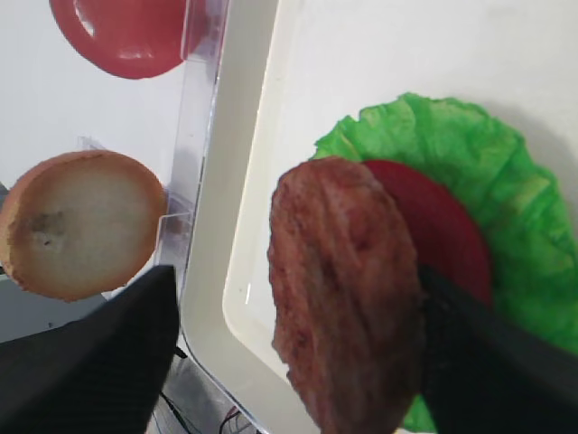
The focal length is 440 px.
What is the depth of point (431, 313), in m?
0.102
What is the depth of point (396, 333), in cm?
10.5
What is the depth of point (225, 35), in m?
0.211
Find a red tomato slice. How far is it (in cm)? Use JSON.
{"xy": [129, 38], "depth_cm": 22.2}
